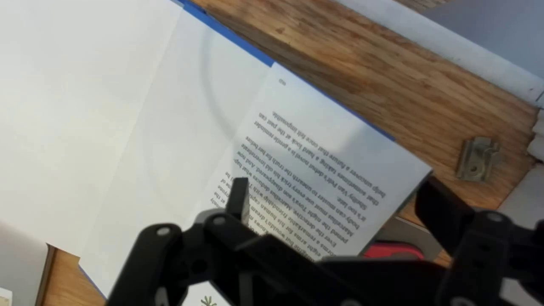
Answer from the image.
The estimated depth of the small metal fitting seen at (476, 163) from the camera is 9.3 inches.
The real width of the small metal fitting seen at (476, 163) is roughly 1.1 inches.
